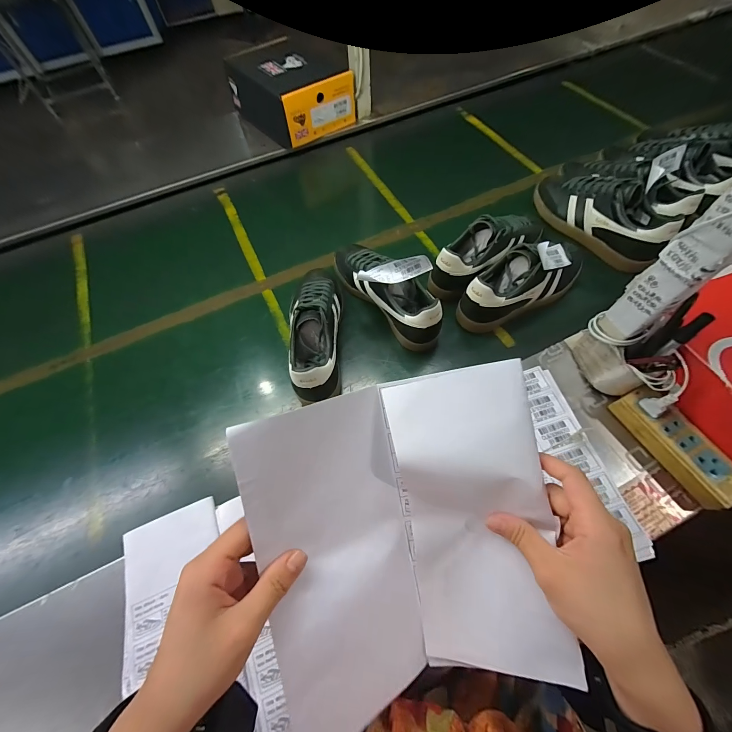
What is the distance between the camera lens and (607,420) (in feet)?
1.48

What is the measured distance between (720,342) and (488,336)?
0.28 meters

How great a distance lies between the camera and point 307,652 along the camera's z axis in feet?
0.76

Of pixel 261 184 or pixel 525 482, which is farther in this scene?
pixel 261 184

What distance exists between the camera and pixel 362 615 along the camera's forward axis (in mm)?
257

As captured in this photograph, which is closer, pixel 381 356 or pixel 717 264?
pixel 717 264

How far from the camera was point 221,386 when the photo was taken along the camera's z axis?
1.750 feet

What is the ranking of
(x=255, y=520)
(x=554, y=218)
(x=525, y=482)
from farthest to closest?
(x=554, y=218), (x=525, y=482), (x=255, y=520)

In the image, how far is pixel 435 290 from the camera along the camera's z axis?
0.58 metres

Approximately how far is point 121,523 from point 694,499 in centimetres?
76.3

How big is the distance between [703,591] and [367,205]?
126.0 centimetres

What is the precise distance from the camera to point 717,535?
0.62 meters

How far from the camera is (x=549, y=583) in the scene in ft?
0.72

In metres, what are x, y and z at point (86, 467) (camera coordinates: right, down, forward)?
(-0.434, 0.158, 0.488)

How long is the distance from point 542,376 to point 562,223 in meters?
0.37

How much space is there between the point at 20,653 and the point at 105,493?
18.0cm

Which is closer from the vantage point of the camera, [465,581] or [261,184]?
[465,581]

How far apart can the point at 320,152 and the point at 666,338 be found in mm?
879

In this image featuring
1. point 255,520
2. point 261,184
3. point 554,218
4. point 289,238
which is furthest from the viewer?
point 289,238

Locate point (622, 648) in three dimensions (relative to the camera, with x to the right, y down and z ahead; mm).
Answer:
(156, 172, 191)

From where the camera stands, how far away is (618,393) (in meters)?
0.45

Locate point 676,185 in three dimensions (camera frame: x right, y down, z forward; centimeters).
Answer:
(59.6, -34.6, 60.3)

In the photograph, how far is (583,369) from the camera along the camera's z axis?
481 mm
